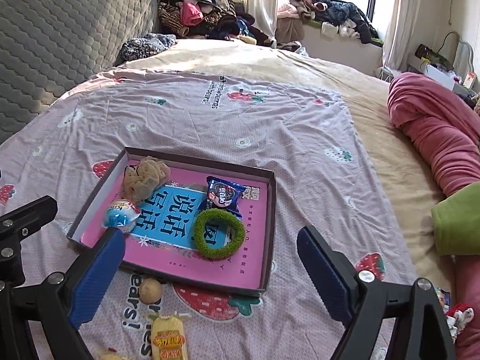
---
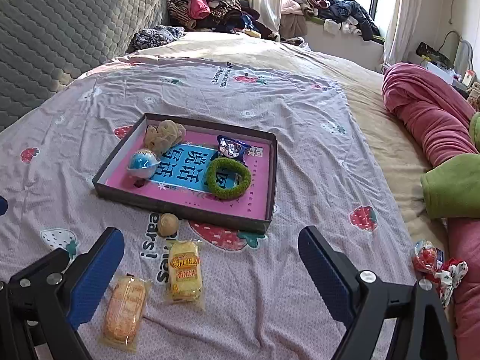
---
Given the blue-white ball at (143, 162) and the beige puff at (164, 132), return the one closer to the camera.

The blue-white ball, I think.

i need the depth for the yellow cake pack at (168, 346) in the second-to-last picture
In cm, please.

19.8 cm or so.

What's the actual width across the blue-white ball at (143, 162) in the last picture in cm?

Maybe 4.7 cm.

